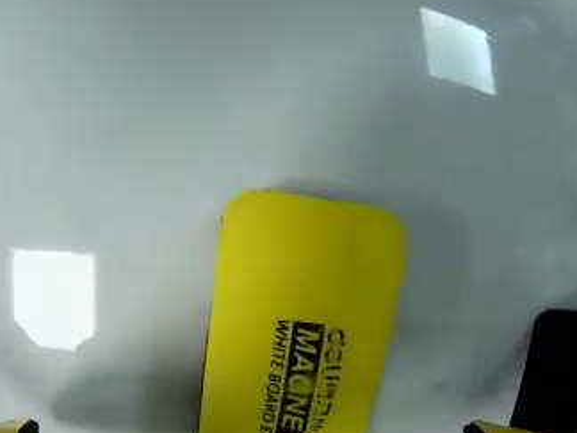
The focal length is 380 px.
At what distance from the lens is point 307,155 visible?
4.82 inches

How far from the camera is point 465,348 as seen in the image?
128 millimetres

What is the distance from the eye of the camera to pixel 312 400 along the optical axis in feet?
0.295

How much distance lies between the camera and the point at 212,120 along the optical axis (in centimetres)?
11.8

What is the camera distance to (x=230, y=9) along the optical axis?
122mm

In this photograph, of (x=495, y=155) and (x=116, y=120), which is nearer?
(x=116, y=120)

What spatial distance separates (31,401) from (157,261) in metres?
0.075

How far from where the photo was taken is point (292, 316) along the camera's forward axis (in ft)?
0.296

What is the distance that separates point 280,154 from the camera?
4.76 inches

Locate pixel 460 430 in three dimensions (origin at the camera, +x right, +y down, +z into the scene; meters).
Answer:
(0.075, 0.086, 0.127)

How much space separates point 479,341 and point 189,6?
0.168m

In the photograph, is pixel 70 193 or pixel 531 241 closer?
pixel 70 193

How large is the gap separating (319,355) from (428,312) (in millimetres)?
56

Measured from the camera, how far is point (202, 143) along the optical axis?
0.117 m

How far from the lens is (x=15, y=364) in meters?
0.101

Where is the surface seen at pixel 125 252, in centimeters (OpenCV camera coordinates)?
(-5.2, 1.0, 11.1)

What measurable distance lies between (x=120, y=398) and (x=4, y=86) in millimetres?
125

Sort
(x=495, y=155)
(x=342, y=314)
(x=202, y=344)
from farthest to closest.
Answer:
1. (x=495, y=155)
2. (x=202, y=344)
3. (x=342, y=314)

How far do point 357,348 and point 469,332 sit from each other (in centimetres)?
6.5

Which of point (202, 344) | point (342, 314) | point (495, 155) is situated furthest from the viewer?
point (495, 155)

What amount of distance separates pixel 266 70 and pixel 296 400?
0.339ft

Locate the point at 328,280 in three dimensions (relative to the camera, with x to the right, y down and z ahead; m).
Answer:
(0.010, 0.016, 0.092)
